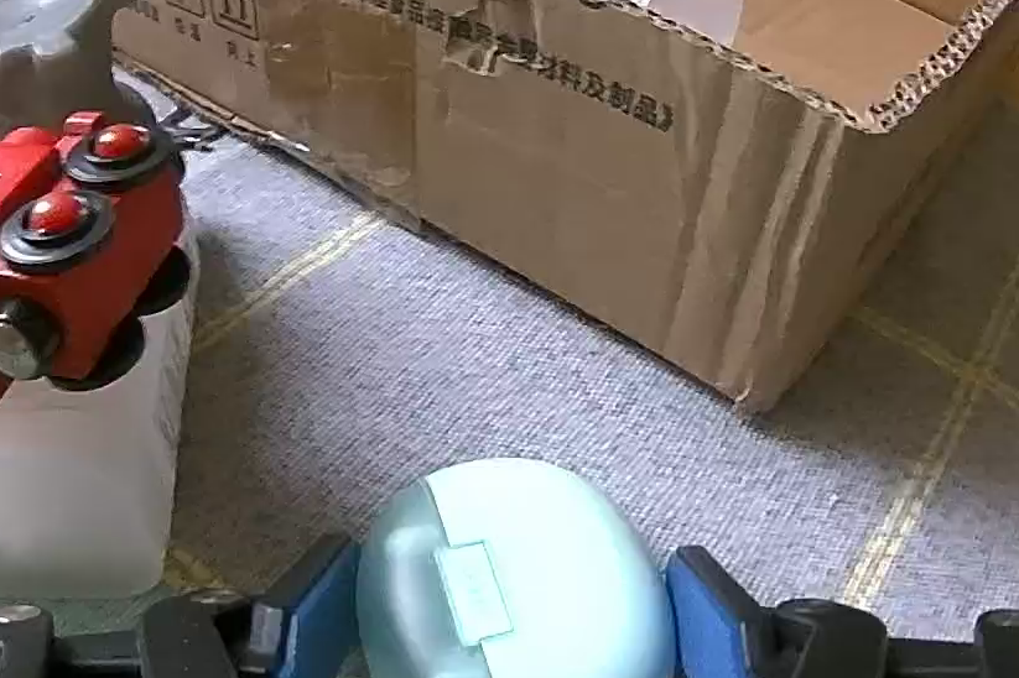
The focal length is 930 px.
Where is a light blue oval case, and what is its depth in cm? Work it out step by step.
Location: (509, 606)
Edges: (368, 665), (660, 577)
Size in the image = √((660 − 368)² + (665 − 577)²) = 305 px
True size ≈ 4.4 cm
Distance from the camera = focal length × true size ÷ size in the image = 930 × 4.4 ÷ 305 = 13.4 cm
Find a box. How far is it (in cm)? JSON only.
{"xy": [708, 198], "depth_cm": 16.8}
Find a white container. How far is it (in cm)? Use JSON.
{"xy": [35, 494], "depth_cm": 13.3}
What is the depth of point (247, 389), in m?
0.197
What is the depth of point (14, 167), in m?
0.134
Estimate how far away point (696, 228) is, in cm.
17.5
